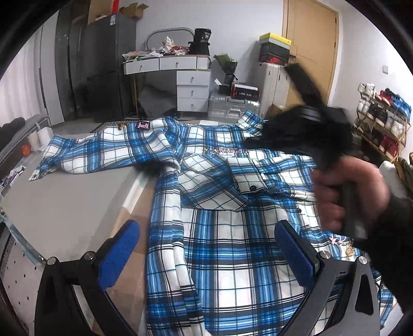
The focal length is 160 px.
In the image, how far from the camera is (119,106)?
57.83 inches

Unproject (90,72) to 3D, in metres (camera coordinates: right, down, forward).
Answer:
(-1.329, -1.159, 1.150)

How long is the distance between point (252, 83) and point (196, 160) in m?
1.70

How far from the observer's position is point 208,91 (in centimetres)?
140.7

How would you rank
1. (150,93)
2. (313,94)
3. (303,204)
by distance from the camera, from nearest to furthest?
(313,94) < (303,204) < (150,93)

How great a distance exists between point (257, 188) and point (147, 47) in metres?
1.95

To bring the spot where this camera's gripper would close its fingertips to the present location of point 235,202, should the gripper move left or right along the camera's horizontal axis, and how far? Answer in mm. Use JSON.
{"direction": "right", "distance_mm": 50}

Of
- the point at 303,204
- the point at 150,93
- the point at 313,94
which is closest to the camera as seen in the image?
the point at 313,94

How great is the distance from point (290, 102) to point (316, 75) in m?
0.60

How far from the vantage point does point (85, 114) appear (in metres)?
1.54

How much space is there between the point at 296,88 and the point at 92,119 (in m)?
2.22

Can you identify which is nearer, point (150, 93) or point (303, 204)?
point (303, 204)

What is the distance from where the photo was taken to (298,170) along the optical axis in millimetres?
346

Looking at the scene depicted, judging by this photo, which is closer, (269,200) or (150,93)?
(269,200)

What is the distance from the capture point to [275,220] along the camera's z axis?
0.24m

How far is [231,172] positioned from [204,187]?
67 mm

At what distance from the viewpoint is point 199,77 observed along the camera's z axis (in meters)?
1.32

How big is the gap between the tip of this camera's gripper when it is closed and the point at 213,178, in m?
0.19

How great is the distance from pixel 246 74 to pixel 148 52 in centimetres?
114.1

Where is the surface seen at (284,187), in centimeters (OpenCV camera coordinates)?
(15.6, 2.6, 29.5)

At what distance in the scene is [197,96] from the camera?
4.714 ft

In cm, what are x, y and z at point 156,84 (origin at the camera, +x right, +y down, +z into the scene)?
(-55.1, -98.8, 146.9)

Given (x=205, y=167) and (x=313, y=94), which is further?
(x=205, y=167)

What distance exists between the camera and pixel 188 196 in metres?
0.28

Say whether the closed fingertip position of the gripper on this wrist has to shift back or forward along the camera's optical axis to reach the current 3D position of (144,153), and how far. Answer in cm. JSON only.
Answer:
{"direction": "forward", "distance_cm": 17.5}

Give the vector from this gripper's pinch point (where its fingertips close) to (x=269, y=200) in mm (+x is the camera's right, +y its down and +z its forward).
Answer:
(114, 10, 143)

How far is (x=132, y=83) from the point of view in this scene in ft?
4.50
